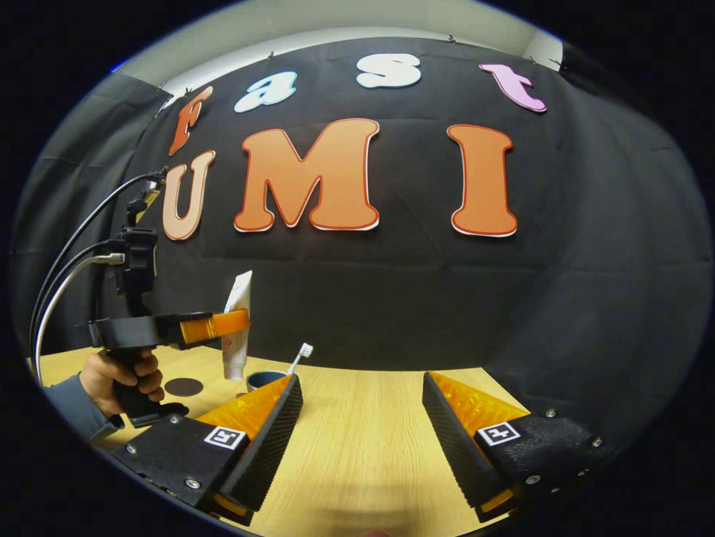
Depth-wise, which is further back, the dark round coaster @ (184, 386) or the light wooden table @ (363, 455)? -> dark round coaster
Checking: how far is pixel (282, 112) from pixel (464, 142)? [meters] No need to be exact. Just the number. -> 0.51
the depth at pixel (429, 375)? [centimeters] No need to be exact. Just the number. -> 13
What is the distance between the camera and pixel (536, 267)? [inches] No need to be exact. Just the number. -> 18
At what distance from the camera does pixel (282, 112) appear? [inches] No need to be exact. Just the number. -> 21
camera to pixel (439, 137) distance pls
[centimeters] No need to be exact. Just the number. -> 47
